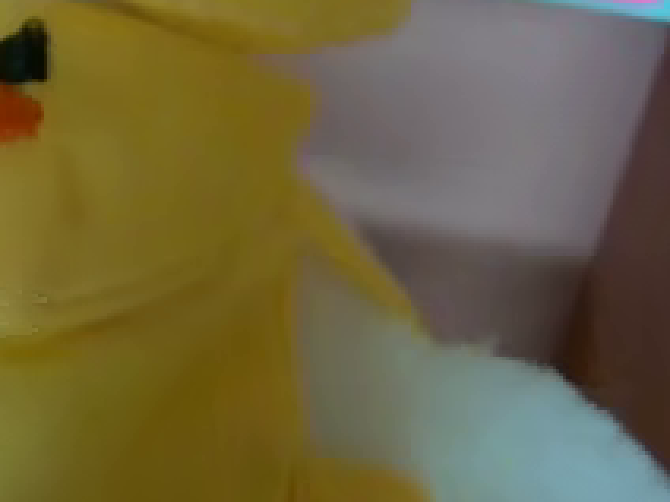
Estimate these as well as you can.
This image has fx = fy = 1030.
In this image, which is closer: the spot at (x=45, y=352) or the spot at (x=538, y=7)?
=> the spot at (x=45, y=352)
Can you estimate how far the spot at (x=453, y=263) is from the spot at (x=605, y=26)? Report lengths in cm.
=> around 5.8 centimetres
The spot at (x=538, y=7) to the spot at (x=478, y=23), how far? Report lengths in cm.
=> around 1.1 centimetres
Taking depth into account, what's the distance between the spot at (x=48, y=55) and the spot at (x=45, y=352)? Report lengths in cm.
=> around 1.7 centimetres
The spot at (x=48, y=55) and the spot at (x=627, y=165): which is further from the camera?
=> the spot at (x=627, y=165)
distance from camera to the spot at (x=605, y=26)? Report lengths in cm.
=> around 21.6 centimetres
